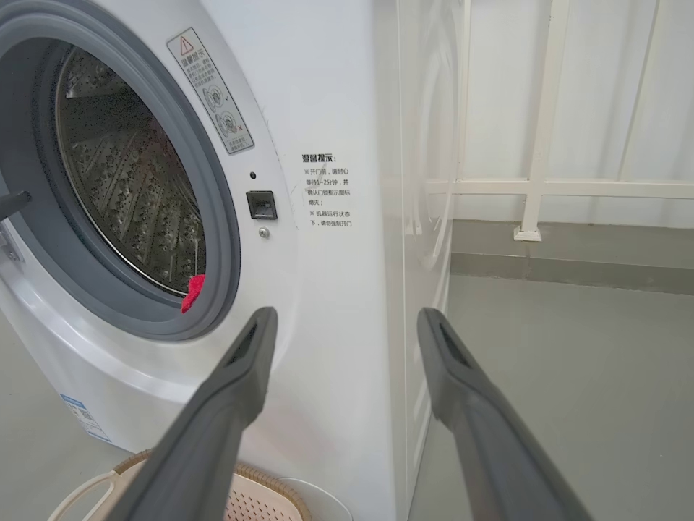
deeper object, the spot at pixel (667, 257) vs the spot at pixel (335, 162): spot at pixel (667, 257)
depth to the spot at pixel (619, 322) (inches): 31.3
shallower of the spot at pixel (552, 152) and the spot at pixel (347, 379): spot at pixel (347, 379)
front-most of the spot at pixel (379, 395), the spot at pixel (676, 111): spot at pixel (379, 395)
est. distance the spot at pixel (667, 257) to the spot at pixel (619, 322) (inches): 10.9
the spot at pixel (676, 111) → the spot at pixel (335, 162) length (inches): 42.5
